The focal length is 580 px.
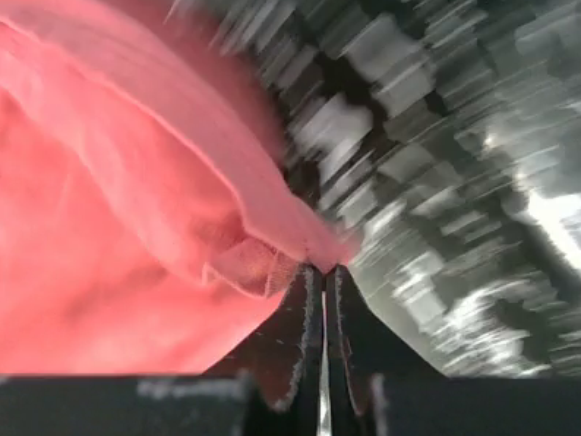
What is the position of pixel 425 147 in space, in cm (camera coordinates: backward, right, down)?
(-33.5, 8.0, -4.2)

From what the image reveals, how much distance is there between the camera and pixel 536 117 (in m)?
0.313

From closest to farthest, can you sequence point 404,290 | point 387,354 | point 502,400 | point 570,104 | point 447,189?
point 502,400 < point 387,354 < point 570,104 < point 447,189 < point 404,290

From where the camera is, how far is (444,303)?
35.8cm

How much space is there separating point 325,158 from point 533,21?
5.59 inches

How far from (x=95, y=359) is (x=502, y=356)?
0.240 m

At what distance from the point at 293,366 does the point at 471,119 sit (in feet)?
0.896

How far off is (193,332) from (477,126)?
19.4 centimetres

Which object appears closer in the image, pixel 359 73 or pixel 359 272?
pixel 359 73

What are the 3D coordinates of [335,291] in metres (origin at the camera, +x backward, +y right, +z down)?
(-0.122, 0.010, 0.016)

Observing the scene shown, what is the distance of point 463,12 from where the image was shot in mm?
310

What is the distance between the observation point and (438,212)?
0.344 meters

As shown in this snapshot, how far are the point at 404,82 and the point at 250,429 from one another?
12.24 inches

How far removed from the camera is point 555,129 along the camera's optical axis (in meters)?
0.312

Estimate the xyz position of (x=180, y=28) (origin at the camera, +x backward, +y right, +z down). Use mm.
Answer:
(-357, -67, -117)

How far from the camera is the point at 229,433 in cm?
3.5

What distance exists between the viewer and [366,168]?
13.74 inches

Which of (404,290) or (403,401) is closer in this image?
(403,401)

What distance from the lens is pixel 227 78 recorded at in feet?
1.147

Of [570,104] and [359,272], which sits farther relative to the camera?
[359,272]

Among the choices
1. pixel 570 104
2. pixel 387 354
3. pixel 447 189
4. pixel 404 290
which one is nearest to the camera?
pixel 387 354

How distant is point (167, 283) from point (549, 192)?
218 mm

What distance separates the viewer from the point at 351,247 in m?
0.365
